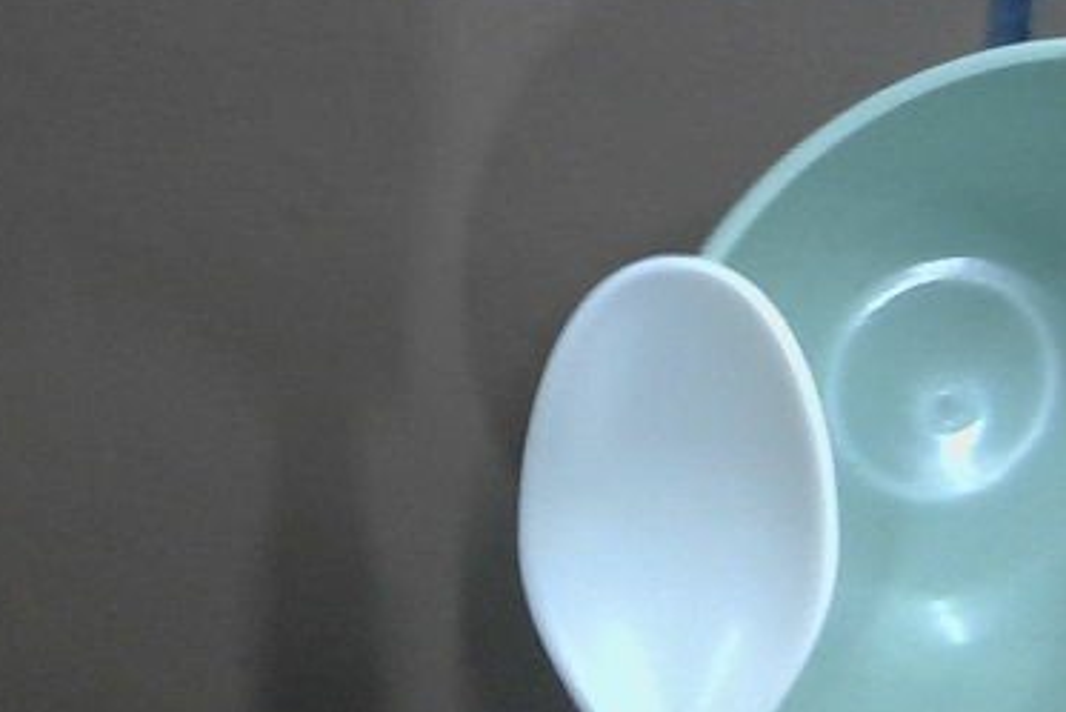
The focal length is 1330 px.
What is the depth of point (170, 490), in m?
0.25
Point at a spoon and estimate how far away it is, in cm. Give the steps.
Location: (678, 476)
Edge pixels: (521, 564), (833, 564)
Span in pixels = 833 - 521 = 312 px
Actual span ≈ 3.6 cm
Distance from the camera = focal length · actual span / span in pixels = 1330 · 3.6 / 312 = 15.3 cm
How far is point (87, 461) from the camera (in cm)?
24.9
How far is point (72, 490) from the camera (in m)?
0.25
